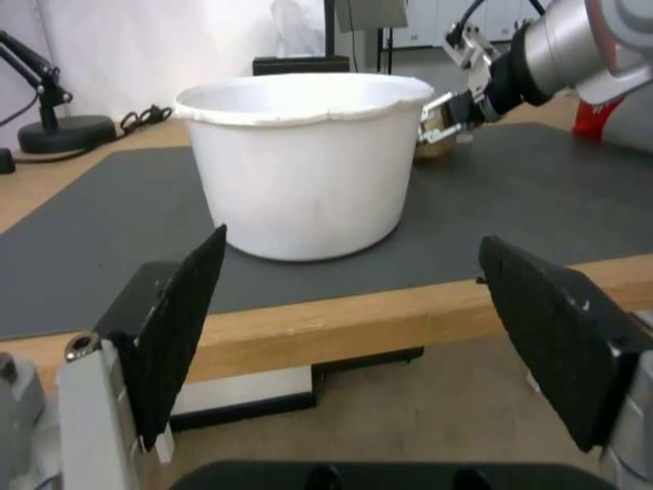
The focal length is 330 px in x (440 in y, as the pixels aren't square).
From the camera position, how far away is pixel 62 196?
392 millimetres

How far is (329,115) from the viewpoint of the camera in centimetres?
21.4

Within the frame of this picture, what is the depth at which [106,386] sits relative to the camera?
68 mm

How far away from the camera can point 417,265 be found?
27.6 centimetres

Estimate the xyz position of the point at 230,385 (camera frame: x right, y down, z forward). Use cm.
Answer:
(-33.5, 35.6, 114.8)

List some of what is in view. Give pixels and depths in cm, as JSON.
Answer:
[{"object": "bowl", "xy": [299, 163], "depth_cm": 23.0}]

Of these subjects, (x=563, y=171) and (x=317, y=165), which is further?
(x=563, y=171)

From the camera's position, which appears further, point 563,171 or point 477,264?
point 563,171

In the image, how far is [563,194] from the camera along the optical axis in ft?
1.254

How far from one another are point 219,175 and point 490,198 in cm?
29.7

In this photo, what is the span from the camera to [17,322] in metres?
0.225

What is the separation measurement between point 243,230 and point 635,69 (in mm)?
370

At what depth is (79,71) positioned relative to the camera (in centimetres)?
72.0

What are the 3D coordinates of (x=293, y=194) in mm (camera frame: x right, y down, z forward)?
(-24, -29, 242)

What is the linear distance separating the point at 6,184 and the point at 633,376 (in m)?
0.621

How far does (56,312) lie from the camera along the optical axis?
232 mm

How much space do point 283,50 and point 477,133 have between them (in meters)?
0.415

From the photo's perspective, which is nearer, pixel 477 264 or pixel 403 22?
pixel 477 264
